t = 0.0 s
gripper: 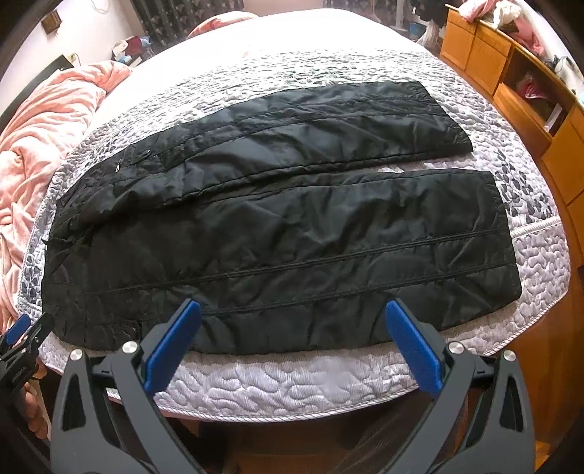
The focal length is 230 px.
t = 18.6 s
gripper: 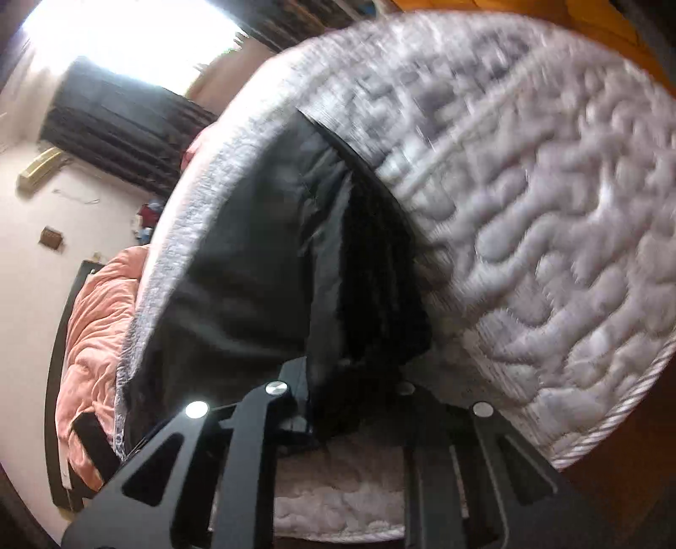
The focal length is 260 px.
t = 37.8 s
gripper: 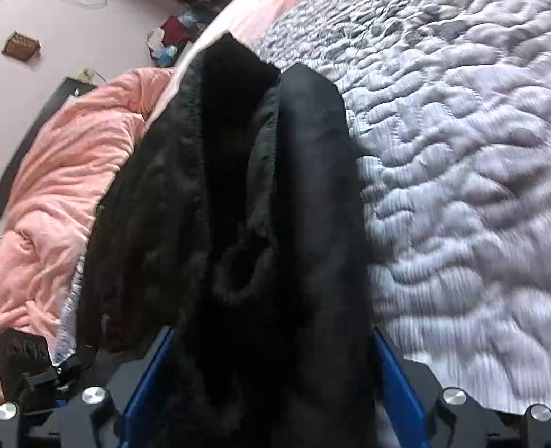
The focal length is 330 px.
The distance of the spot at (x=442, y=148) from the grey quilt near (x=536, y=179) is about 5.1 centimetres.
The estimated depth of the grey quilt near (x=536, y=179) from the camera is 9.8 centimetres.
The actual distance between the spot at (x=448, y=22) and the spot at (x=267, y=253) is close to 19.9 centimetres.
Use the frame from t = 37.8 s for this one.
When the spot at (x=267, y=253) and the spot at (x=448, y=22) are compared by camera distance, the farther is the spot at (x=448, y=22).
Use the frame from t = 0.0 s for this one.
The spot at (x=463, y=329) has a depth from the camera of 20.7 centimetres.
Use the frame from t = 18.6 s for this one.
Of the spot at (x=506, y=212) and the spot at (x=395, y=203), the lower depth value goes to the spot at (x=506, y=212).
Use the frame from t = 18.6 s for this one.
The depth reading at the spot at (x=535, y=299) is 7.7 centimetres.
